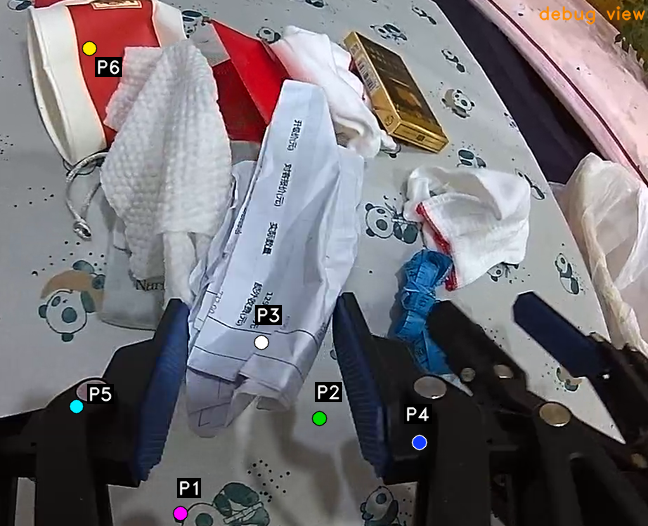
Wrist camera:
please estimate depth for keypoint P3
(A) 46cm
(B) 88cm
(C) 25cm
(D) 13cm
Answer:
(D)
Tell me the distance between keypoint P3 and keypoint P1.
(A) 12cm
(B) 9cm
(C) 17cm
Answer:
(B)
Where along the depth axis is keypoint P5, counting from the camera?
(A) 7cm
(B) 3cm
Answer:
(A)
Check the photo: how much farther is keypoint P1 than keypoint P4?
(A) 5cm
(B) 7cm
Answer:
(B)
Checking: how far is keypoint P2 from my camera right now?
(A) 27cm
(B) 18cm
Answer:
(B)
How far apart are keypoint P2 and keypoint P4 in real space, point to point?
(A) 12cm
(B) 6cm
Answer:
(A)
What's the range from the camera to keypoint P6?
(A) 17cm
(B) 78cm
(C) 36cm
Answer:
(A)
